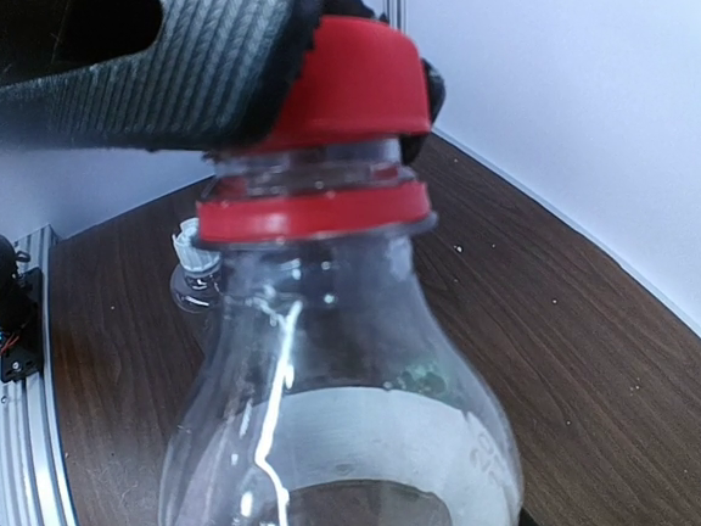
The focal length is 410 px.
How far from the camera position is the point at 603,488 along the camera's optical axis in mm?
292

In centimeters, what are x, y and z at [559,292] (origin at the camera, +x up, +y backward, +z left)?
(-3.6, -45.8, -25.3)

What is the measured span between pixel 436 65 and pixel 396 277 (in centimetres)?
73.3

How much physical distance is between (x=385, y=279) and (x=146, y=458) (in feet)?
1.27

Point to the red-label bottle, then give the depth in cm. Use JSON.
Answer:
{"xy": [340, 421], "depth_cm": 5.7}

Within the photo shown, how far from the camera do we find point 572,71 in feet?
1.50

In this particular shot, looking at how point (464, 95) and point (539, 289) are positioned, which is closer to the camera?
point (539, 289)

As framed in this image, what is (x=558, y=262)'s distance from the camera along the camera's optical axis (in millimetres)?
493

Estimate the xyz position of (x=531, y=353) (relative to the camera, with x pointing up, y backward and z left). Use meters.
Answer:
(-0.096, -0.404, -0.192)

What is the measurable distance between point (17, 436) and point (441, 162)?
2.360ft

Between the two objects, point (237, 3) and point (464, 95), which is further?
point (464, 95)

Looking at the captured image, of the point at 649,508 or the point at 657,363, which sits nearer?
the point at 649,508

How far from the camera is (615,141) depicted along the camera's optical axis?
1.464 feet

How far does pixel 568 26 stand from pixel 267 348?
0.57 metres

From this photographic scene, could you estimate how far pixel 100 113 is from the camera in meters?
0.04

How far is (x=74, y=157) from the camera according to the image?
1.834ft

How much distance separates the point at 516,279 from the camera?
1.563 feet

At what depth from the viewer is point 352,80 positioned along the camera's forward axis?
0.163 ft

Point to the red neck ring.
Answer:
[310, 212]
